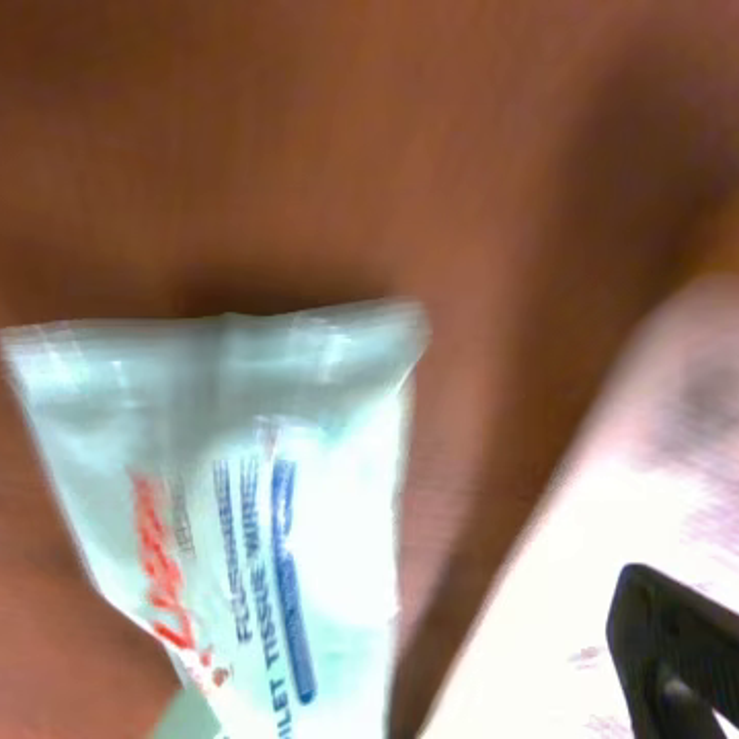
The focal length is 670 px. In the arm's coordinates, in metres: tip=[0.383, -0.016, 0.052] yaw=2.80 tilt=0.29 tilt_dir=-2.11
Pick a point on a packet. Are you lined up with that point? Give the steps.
Packet: at (218, 423)
Spot straight below the gripper: (275, 538)
Offset right in the image ≈ -0.009 m
Offset up in the image ≈ 0.020 m
Image right, in the arm's axes = (cos(yaw), sin(yaw)) = (cos(2.80), sin(2.80)) = (-0.942, 0.335)
Image up, in the arm's axes = (-sin(yaw), cos(yaw)) = (-0.335, -0.942)
Move = offset right × image right + offset up × image up = -0.009 × (-0.942, 0.335) + 0.020 × (-0.335, -0.942) = (0.002, -0.022) m
Goal = tip + move = (0.383, -0.016) + (0.002, -0.022) = (0.385, -0.038) m
Length of the move = √(0.002² + (-0.022)²) = 0.022 m
Lined up (within 0.02 m)? 0.022 ≥ 0.02, so no
